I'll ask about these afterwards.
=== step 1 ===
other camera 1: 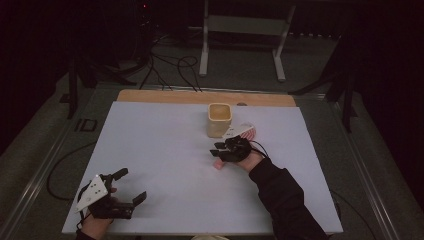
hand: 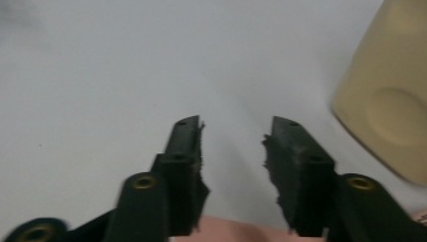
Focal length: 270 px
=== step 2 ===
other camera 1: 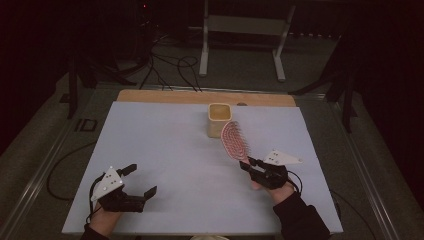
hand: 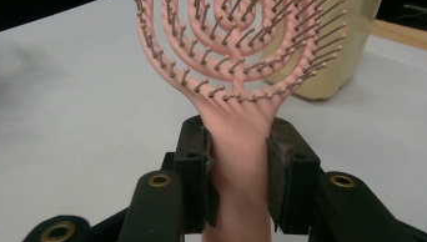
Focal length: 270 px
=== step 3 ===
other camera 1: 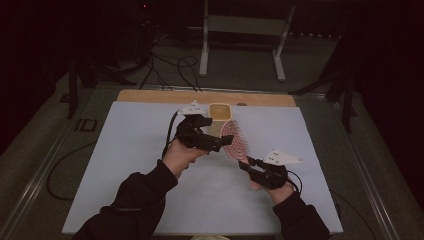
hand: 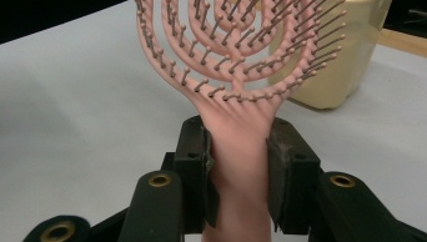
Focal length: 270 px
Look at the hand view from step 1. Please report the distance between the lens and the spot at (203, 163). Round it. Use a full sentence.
Looking through the camera, the spot at (203, 163) is about 17 cm away.

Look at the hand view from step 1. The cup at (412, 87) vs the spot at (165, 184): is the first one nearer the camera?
No

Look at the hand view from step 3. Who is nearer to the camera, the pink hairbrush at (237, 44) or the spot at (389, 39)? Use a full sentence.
In the depth comparison of the pink hairbrush at (237, 44) and the spot at (389, 39), the closer one is the pink hairbrush at (237, 44).

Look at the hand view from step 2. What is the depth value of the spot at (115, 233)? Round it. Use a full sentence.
From the lens, the spot at (115, 233) is about 7 cm away.

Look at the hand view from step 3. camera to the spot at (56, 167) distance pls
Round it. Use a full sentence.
Seen from the camera, the spot at (56, 167) lies at a depth of 24 cm.

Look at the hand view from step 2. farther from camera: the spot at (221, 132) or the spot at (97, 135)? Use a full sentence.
Between the spot at (221, 132) and the spot at (97, 135), the one lying at greater depth is the spot at (97, 135).

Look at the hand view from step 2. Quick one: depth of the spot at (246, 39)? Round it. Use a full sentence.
The spot at (246, 39) sits 8 cm from the camera.

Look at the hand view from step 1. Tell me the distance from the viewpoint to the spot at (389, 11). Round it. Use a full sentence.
From where the picture was taken, the spot at (389, 11) is about 12 cm away.

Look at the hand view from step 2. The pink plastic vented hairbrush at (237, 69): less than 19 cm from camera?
Yes

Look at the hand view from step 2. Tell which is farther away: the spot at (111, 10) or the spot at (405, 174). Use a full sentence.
In terms of distance to the camera, between the spot at (111, 10) and the spot at (405, 174) the larger belongs to the spot at (111, 10).

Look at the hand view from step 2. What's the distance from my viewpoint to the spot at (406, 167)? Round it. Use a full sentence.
Along the camera's viewing axis, the spot at (406, 167) is 20 cm out.

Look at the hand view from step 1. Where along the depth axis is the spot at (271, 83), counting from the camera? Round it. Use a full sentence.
The spot at (271, 83) appears at a camera distance of 20 cm.

